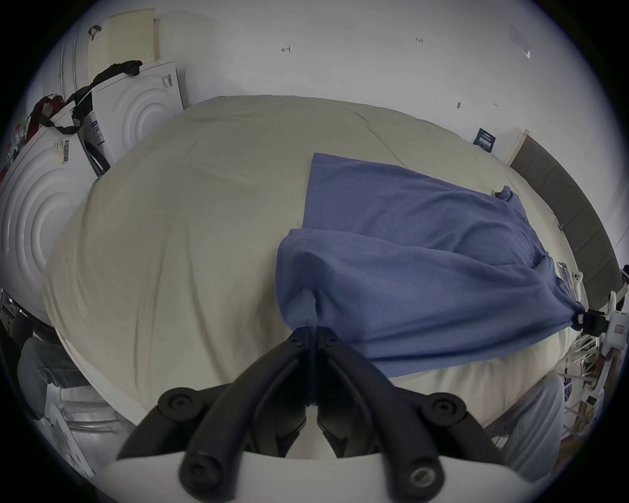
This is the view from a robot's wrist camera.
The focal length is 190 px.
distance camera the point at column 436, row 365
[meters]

0.128 meters

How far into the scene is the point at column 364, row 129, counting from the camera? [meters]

0.414 meters

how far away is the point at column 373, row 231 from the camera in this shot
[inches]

8.2 inches

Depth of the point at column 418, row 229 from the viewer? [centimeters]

21.3 centimeters

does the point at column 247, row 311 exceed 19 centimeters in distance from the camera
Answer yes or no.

No

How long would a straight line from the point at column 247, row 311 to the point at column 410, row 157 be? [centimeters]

42.8 centimeters

